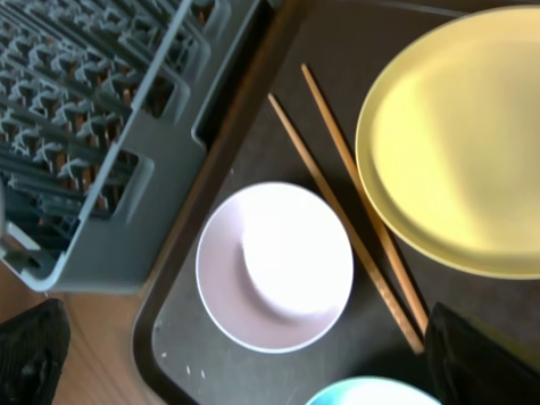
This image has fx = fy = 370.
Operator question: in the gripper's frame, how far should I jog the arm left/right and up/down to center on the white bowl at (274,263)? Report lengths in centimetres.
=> The gripper should go 2.6 centimetres to the right and 10.7 centimetres down.
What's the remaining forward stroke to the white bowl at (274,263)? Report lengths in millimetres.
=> I'd say 189 millimetres.
